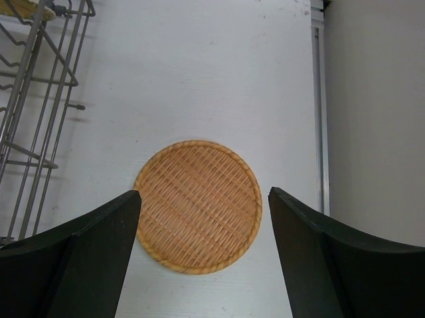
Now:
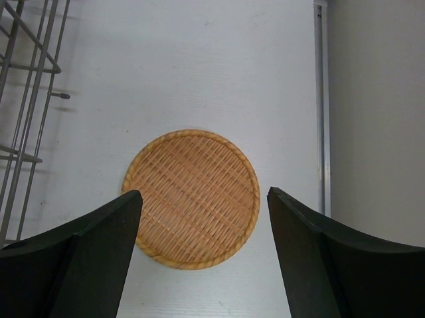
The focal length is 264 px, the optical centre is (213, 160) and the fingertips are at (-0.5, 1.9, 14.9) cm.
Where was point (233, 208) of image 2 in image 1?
[236, 215]
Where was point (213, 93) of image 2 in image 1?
[218, 106]
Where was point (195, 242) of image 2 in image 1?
[200, 247]
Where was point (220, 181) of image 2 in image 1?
[224, 189]
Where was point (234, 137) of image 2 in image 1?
[238, 148]
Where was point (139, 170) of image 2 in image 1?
[147, 178]
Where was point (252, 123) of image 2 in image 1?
[254, 135]
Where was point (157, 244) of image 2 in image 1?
[164, 248]
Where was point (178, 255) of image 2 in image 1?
[183, 260]
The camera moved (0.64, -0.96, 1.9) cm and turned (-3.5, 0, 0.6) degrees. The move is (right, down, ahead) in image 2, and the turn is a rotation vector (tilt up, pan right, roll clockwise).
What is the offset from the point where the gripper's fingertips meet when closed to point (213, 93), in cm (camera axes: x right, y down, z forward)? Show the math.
Match in image 1: (218, 106)
Lens distortion: small
With the camera's turn undone = (218, 106) rotated by (3.5, 0, -0.6) degrees = (217, 89)
Disparity in x = 217 - 213 = 4 px, too small to triangulate
Estimated depth ≈ 38.7 cm
Right of the camera ≈ 0.0 cm
Down from the camera ≈ -10.0 cm
Offset = (right, down, depth) - fingertips = (0.0, -10.0, 38.7) - (-0.5, 1.9, 14.9) = (0.5, -11.9, 23.8) cm
Between the fingers? no
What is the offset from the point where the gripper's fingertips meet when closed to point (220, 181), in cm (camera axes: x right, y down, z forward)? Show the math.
Match in image 1: (224, 189)
Lens distortion: small
With the camera's turn undone = (224, 189) rotated by (3.5, 0, -0.6) degrees = (224, 173)
Disparity in y = 173 - 181 = -8 px, too small to triangulate
Estimated depth ≈ 35.5 cm
Right of the camera = (x - centre x) * depth / focal length = (220 - 213) * 35.5 / 264 = 0.9 cm
Down from the camera = (y - centre y) * depth / focal length = (181 - 160) * 35.5 / 264 = 2.8 cm
Offset = (right, down, depth) - fingertips = (0.9, 2.8, 35.5) - (-0.5, 1.9, 14.9) = (1.4, 0.9, 20.6) cm
Between the fingers? no
